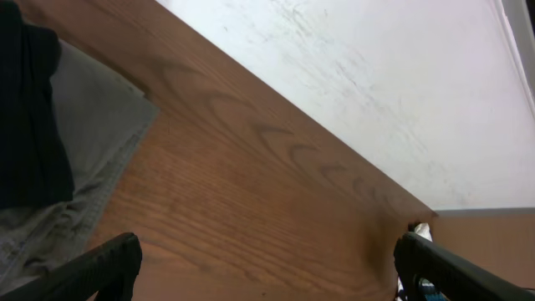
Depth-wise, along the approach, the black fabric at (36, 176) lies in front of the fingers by 12.4 cm.
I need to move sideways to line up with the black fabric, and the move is 19.7 cm left.
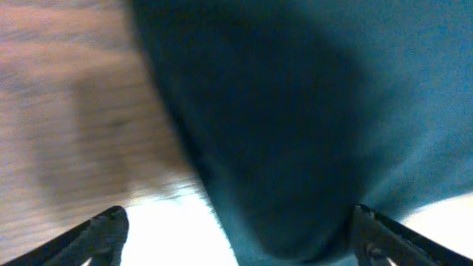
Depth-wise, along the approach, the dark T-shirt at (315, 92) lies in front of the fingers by 4.6 cm.
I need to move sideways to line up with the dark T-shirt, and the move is 3.9 cm right.
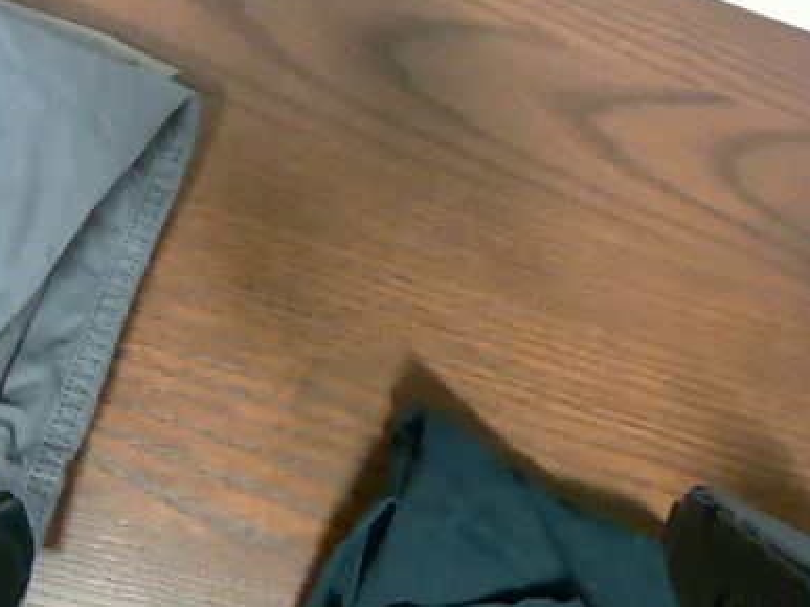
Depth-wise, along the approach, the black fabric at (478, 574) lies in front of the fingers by 14.3 cm.
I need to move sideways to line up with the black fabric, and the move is 5.7 cm right.
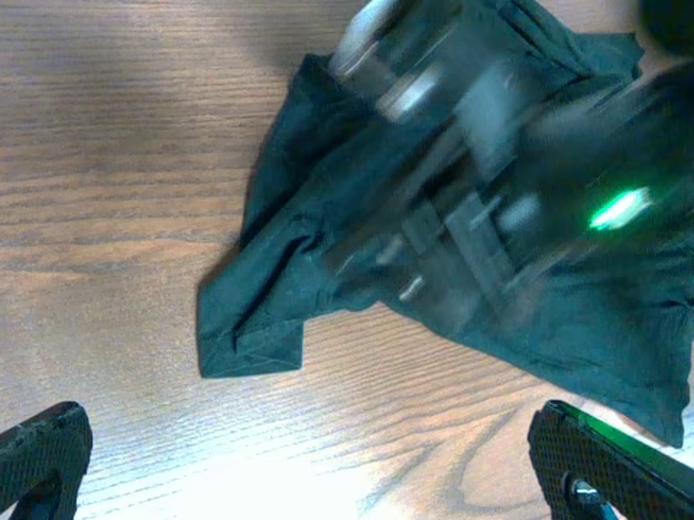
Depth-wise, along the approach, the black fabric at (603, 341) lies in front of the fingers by 27.8 cm.
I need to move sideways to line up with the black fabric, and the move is 26.4 cm right.
